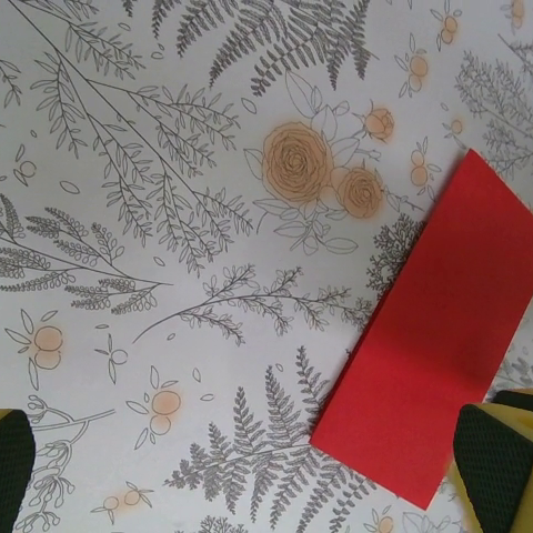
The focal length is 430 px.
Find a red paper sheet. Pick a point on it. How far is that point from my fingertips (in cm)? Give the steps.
Where the fingertips would meet: at (242, 425), depth ≈ 9.4 cm
Red paper sheet: at (428, 355), depth ≈ 24.9 cm
Forward = object depth - fingertip depth = 24.9 - 9.4 = 15.5 cm
Right of the fingertips ≈ 11.0 cm
Down from the fingertips ≈ 1.7 cm
Total distance = sqrt(forward^2 + right^2 + down^2) = sqrt(15.5^2 + 11.0^2 + 1.7^2) = 19.1 cm
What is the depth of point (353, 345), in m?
0.232
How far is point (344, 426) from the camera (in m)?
0.228
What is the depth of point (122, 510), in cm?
18.7
